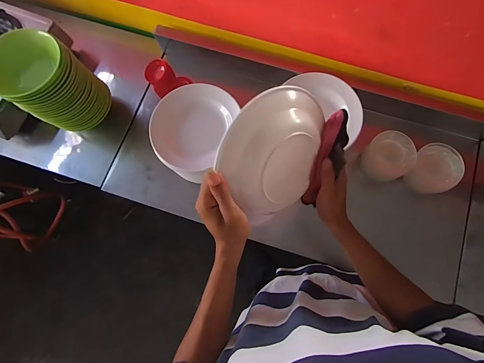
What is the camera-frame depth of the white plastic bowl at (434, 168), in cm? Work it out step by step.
Opposite edges: (404, 175), (463, 175)
Physical size parallel to the image plane ≈ 16.1 cm
Apparent size = 463 - 404 = 59 px
Focal length ≈ 270 px
Distance = focal length · physical size / apparent size = 270 · 16.1 / 59 = 73.7 cm
